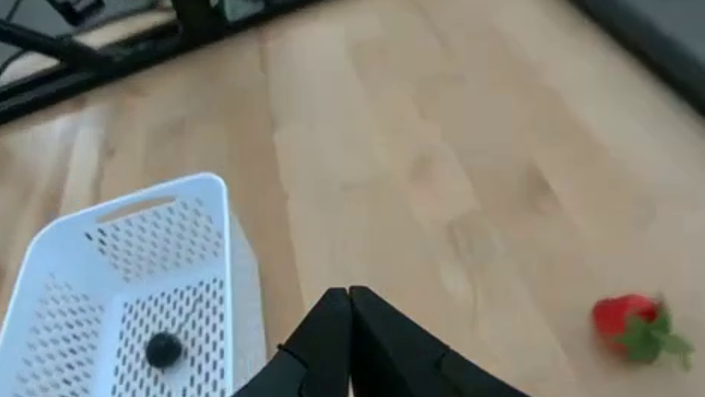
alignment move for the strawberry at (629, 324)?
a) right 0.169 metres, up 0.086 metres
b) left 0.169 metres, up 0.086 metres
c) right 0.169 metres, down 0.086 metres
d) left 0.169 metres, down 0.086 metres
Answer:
c
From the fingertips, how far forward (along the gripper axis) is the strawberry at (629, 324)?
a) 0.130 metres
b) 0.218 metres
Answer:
a
